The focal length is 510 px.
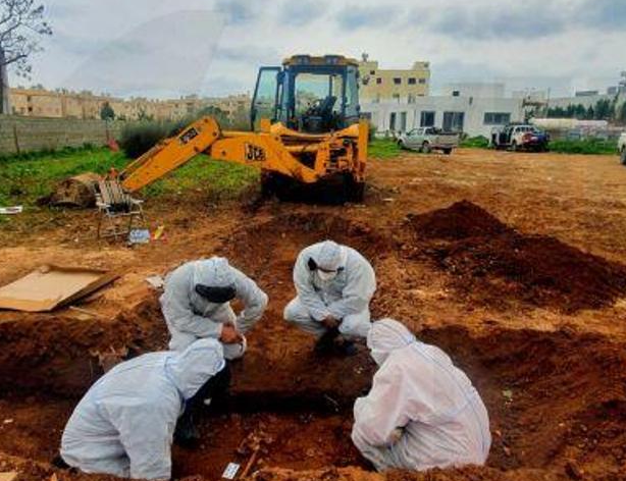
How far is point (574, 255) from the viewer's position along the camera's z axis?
6061mm

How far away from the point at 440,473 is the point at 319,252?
6.70 feet

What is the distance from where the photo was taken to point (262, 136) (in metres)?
8.27

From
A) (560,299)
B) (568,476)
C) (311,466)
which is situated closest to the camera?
(568,476)

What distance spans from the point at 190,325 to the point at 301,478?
1.73 metres

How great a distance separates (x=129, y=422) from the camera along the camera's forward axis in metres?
2.66

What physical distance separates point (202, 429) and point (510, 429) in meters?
2.21

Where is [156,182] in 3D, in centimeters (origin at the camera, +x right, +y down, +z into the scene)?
(-386, -141, 1240)

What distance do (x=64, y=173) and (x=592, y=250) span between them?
1264 centimetres

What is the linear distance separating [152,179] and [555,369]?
6987 millimetres

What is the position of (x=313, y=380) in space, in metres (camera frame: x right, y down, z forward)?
(0.00, 1.16, 4.13)

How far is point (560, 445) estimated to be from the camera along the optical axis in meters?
3.19

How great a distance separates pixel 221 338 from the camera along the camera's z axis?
3845 millimetres

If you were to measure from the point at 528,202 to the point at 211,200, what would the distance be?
22.1 feet

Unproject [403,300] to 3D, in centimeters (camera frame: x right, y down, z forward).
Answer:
(94, 62, 528)

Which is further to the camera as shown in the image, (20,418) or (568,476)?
(20,418)

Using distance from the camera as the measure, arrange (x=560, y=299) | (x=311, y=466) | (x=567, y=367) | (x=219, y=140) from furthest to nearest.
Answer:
(x=219, y=140), (x=560, y=299), (x=567, y=367), (x=311, y=466)

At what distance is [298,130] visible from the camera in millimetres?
9858

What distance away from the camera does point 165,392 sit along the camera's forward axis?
2775 mm

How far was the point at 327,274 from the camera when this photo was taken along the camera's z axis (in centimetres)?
422

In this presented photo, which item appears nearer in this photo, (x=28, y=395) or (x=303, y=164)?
(x=28, y=395)

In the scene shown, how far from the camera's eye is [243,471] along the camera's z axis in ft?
10.6

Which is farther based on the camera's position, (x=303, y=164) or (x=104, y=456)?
(x=303, y=164)
